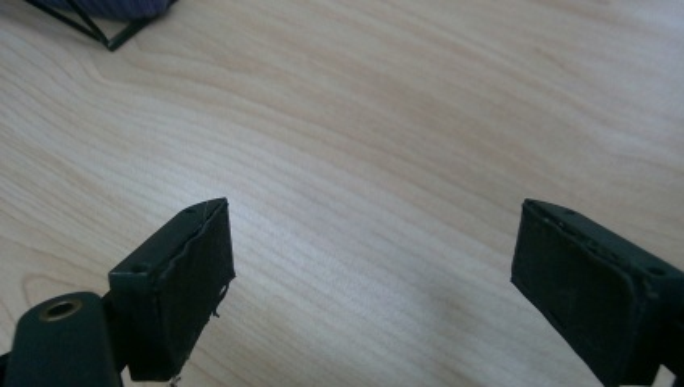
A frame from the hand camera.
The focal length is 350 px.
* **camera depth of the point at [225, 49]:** 0.193 metres
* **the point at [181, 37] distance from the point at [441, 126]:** 0.153 metres
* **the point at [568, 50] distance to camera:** 0.187 metres
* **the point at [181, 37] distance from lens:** 0.198 metres
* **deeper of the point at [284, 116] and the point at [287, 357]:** The point at [284, 116]
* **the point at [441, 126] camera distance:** 0.168 metres
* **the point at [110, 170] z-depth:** 0.161 metres
